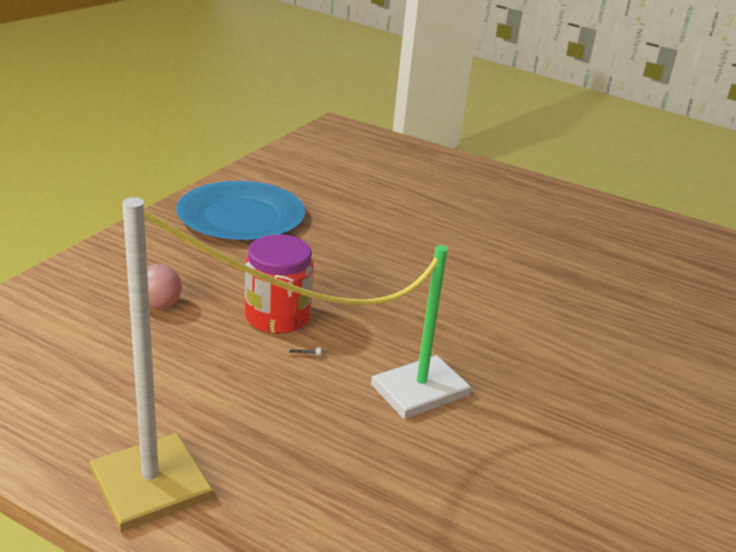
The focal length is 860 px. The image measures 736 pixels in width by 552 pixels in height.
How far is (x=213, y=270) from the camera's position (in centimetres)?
116.2

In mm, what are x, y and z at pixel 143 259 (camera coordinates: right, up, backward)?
(-180, 13, -686)

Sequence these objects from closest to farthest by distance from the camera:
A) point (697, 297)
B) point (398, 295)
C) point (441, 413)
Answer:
point (398, 295)
point (441, 413)
point (697, 297)

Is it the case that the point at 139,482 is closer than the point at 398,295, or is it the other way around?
the point at 139,482

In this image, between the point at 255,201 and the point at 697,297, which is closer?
the point at 697,297

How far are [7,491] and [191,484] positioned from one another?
17.1cm

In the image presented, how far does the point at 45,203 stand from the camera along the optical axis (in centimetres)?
268.7

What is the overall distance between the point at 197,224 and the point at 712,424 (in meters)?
0.74

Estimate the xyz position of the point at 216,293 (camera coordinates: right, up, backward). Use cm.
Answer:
(-19.7, -2.2, -111.6)

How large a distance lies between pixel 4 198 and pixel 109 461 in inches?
83.34

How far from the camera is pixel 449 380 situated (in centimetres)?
97.7

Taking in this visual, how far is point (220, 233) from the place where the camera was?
1227 mm

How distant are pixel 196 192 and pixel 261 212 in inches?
4.34

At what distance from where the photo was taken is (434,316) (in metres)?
0.92

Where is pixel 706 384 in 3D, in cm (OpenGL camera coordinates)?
(41.0, -13.1, -103.8)

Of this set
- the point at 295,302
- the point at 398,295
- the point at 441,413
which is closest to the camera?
the point at 398,295

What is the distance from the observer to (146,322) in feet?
2.35

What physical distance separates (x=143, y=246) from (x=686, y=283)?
2.797ft

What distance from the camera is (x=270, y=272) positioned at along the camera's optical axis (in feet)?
3.29

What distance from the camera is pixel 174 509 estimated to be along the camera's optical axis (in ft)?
2.60

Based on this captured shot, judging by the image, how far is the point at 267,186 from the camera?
1.37 m

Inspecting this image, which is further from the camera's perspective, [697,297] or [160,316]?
[697,297]

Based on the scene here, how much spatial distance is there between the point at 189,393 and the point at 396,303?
1.033 ft
